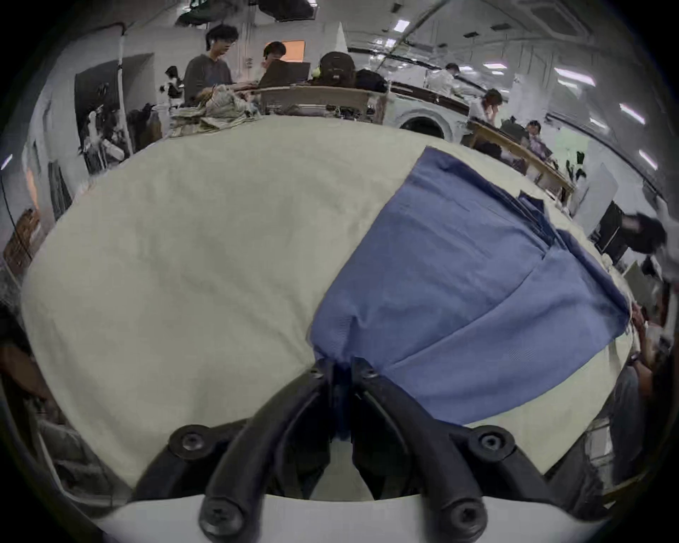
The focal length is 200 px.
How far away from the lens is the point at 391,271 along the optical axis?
15.1 cm

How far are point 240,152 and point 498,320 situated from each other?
427 millimetres

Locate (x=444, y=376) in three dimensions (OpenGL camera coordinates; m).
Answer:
(0.067, -0.067, -0.108)

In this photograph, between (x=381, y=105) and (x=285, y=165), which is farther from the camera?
(x=381, y=105)

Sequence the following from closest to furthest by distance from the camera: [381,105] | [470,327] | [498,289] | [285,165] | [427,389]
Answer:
1. [427,389]
2. [470,327]
3. [498,289]
4. [285,165]
5. [381,105]

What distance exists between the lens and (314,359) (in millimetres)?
111

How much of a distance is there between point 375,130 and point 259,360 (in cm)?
74.5

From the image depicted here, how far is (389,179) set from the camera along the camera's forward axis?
0.258m

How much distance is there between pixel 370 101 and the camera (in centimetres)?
98.5

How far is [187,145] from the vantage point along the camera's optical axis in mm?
348

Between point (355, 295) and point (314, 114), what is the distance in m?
2.019

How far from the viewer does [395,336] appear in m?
0.120

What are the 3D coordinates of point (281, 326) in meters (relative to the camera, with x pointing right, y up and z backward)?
(-0.037, -0.034, -0.121)

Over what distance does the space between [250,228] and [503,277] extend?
25.0 cm

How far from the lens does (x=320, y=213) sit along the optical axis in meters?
0.184

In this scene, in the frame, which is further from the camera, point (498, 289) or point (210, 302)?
point (498, 289)

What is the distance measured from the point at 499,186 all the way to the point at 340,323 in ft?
1.863

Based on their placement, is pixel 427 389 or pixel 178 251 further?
pixel 178 251

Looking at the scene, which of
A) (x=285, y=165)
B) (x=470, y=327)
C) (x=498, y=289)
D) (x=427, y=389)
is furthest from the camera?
(x=285, y=165)

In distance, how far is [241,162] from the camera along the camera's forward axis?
258mm

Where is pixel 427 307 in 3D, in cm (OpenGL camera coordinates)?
(6.5, -2.6, -13.8)

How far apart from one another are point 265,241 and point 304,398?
122 millimetres

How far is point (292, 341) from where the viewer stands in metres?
0.116
